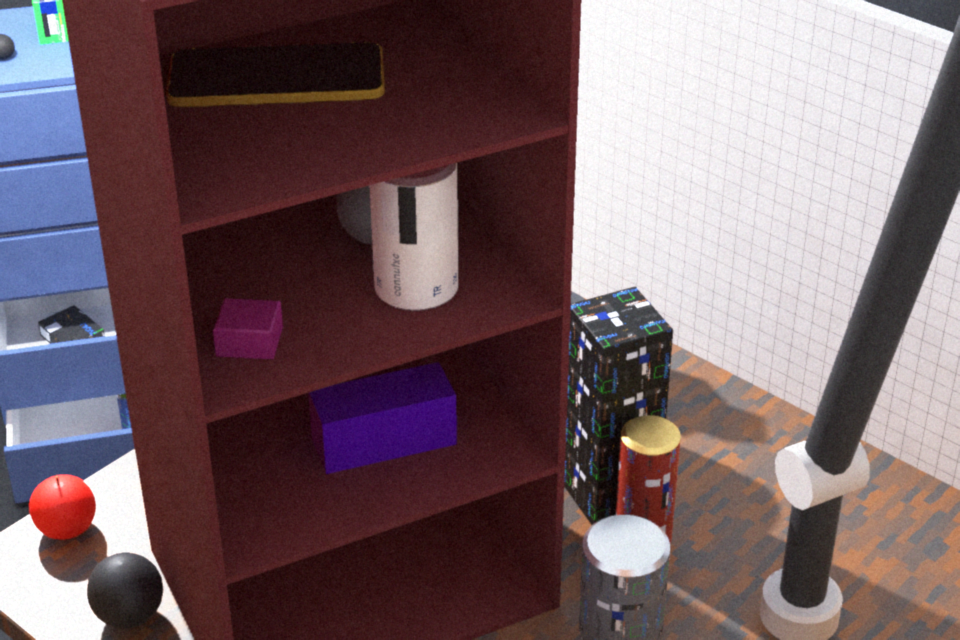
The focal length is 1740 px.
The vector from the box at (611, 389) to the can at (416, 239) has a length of 1.0 feet.
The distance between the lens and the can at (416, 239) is 4.3 feet.
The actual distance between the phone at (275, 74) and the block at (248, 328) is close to 0.6 feet.
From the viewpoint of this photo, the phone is 4.3 feet away.
